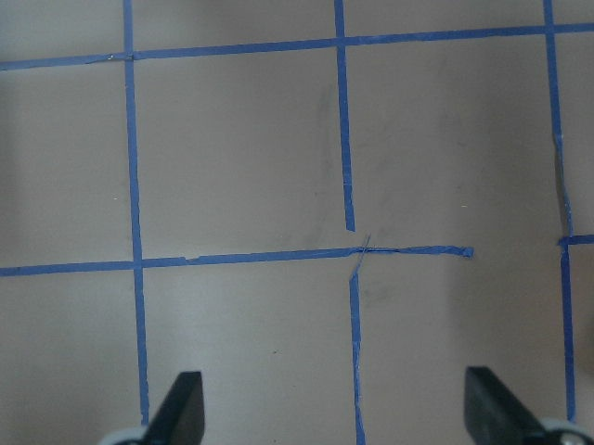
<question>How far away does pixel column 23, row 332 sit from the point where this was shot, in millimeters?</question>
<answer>492 millimeters</answer>
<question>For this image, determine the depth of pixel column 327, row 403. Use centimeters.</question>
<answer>48.4 centimeters</answer>
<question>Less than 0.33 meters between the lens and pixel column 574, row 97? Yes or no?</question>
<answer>No</answer>
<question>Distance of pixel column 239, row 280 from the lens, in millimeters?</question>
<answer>489 millimeters</answer>
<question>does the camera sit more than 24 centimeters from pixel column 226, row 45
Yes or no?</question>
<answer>Yes</answer>
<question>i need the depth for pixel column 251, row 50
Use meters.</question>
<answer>0.493 meters</answer>
